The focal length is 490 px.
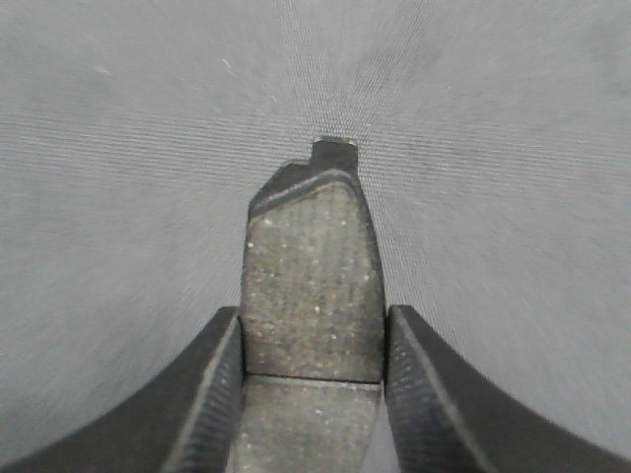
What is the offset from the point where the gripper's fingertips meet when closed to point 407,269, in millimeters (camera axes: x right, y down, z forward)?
(44, -7, 114)

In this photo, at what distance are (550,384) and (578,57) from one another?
161mm

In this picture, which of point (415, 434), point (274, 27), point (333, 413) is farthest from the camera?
point (274, 27)

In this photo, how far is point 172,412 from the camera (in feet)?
0.239

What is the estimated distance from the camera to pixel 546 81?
0.246 metres

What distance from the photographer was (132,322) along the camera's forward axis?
0.237 metres

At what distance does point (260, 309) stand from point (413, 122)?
162 millimetres

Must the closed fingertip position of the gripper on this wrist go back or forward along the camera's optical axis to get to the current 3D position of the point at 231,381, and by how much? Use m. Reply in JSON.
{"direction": "back", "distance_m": 0.022}

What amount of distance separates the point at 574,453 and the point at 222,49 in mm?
243

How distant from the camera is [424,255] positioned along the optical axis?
0.235 meters

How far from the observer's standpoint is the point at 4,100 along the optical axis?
0.849ft

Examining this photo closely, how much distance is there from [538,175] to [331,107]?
0.350ft

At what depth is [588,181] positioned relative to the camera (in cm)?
23.7

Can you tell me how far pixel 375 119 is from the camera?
0.246 meters

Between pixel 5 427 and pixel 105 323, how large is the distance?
66 millimetres

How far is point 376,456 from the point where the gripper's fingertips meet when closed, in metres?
0.130

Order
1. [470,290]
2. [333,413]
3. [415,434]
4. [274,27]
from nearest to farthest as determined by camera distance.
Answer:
[415,434] < [333,413] < [470,290] < [274,27]

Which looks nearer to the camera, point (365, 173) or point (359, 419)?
point (359, 419)

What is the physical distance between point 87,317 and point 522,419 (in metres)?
0.219

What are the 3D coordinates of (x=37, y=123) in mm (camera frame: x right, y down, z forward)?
(-145, -51, 256)

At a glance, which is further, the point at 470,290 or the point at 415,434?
the point at 470,290

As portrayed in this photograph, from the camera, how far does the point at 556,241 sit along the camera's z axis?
0.764 ft

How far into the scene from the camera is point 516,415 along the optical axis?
7.4cm

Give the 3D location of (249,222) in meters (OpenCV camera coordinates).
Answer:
(-0.015, 0.000, 0.114)

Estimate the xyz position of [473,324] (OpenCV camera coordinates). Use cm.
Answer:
(7.4, 4.8, 22.9)

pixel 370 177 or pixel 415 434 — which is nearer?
pixel 415 434

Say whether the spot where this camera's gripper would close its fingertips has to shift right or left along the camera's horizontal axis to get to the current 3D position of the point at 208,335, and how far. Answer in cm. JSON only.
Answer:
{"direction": "left", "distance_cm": 2.2}
